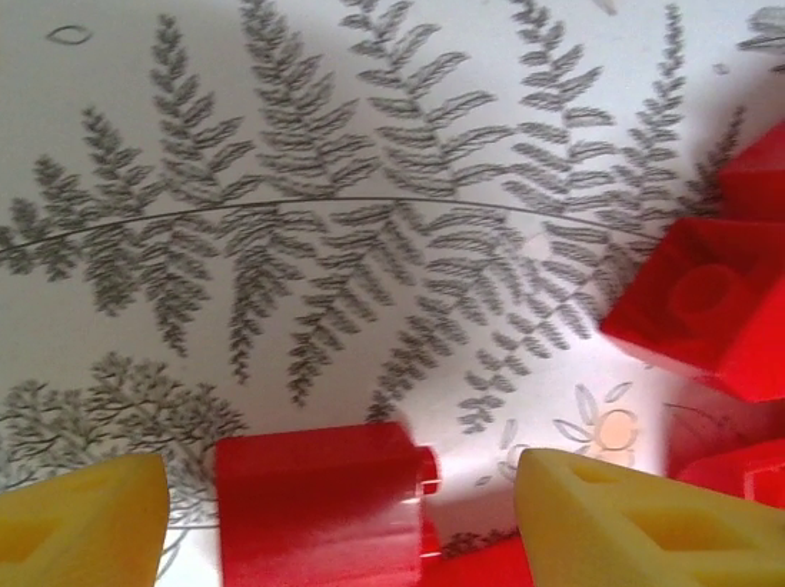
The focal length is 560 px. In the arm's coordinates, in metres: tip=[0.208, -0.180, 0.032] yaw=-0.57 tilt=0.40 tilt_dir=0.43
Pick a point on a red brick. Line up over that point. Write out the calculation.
Red brick: at (319, 523)
Going straight down, the gripper lands at: (327, 445)
Gap right in the picture ≈ -0.002 m
Gap up in the picture ≈ -0.013 m
Picture right, in the arm's axes = (cos(yaw), sin(yaw)) = (cos(-0.57), sin(-0.57)) = (0.842, -0.540)
Picture up, in the arm's axes = (-sin(yaw), cos(yaw)) = (0.540, 0.842)
Move = gap right × picture right + gap up × picture up = -0.002 × (0.842, -0.540) + (-0.013) × (0.540, 0.842) = (-0.009, -0.010) m
Target = tip + move = (0.208, -0.180) + (-0.009, -0.010) = (0.199, -0.190) m
Length of the move = √((-0.009)² + (-0.010)²) = 0.013 m
Lined up to begin with (within 0.02 m)? 0.013 < 0.02, so yes
